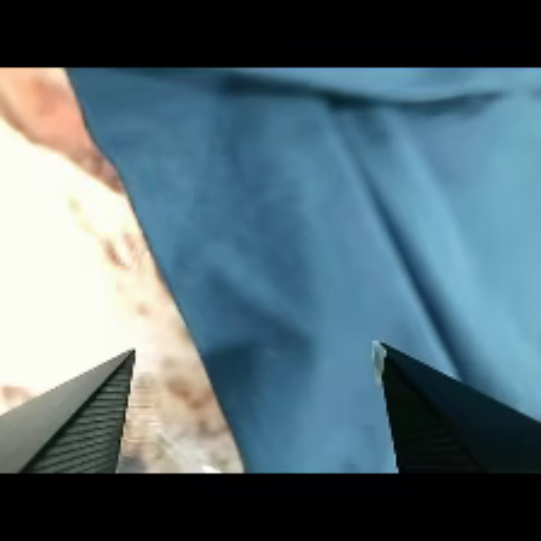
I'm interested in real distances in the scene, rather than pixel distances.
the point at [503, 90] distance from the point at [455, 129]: 1.4 inches
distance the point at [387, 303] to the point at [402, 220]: 1.5 inches
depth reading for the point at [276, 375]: 9.2 inches
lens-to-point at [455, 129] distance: 10.5 inches
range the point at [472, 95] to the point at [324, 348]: 5.4 inches
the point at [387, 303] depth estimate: 10.2 inches
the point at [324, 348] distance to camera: 9.5 inches
